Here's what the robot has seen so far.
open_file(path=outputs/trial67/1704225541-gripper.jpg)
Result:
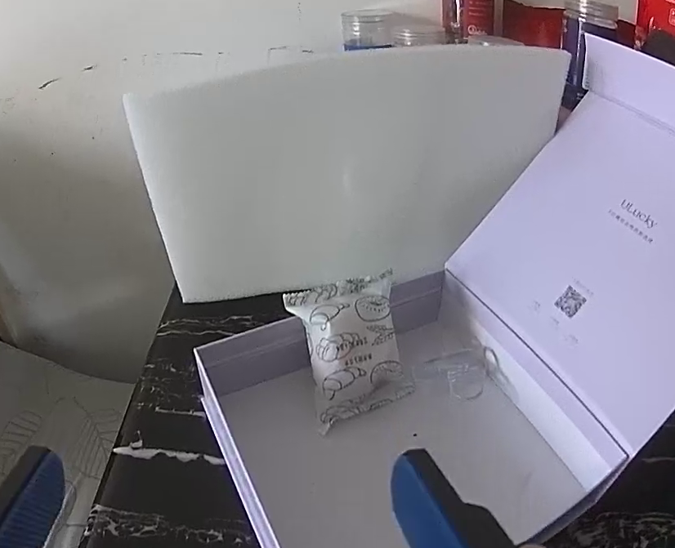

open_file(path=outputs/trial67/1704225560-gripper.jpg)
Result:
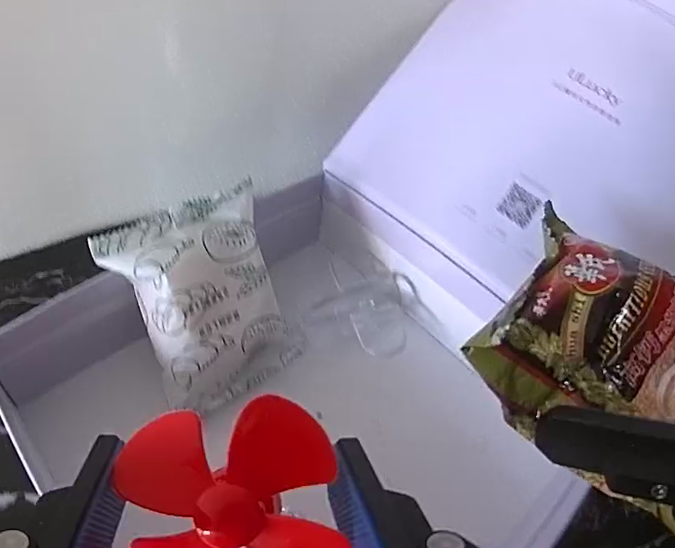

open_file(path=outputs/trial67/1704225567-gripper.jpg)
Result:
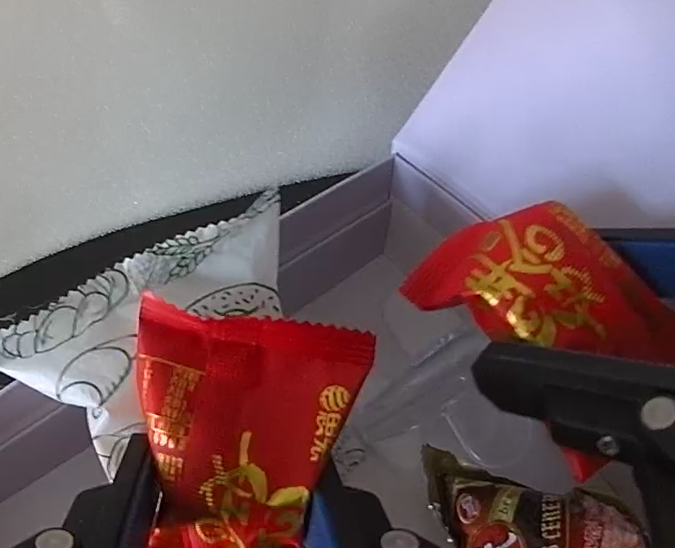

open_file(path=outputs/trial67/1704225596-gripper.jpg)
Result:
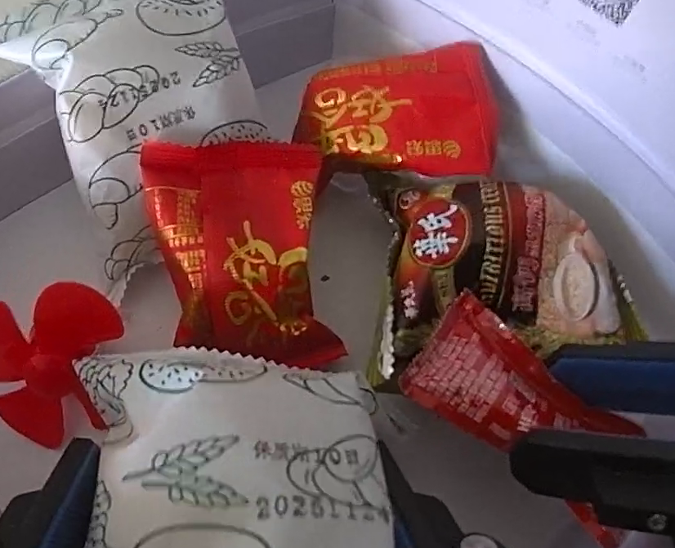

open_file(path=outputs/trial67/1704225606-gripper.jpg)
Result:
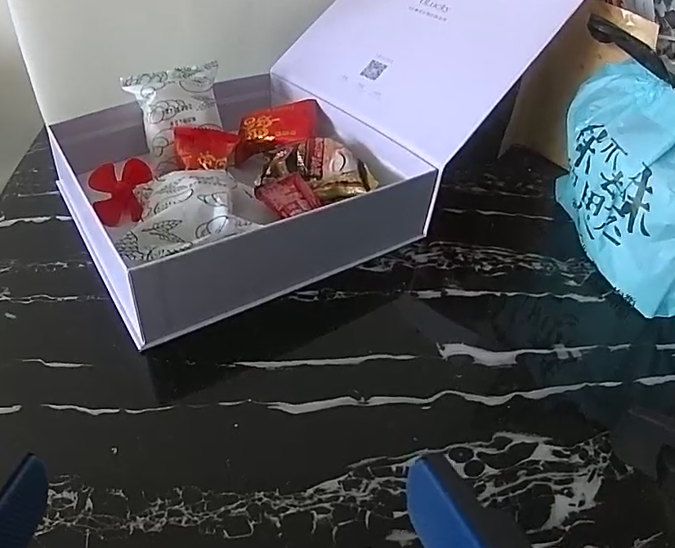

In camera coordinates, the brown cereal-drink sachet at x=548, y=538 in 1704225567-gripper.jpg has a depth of 5 inches.
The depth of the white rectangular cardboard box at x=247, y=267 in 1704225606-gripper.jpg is 11 inches.
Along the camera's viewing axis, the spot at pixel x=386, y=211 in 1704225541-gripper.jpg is 17 inches out.
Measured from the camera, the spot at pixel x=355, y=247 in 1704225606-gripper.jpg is 13 inches away.
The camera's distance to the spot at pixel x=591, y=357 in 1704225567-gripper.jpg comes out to 4 inches.
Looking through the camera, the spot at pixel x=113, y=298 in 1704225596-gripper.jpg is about 6 inches away.
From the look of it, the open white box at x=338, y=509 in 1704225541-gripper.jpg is 12 inches from the camera.
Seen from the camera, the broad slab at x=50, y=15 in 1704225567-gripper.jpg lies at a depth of 4 inches.
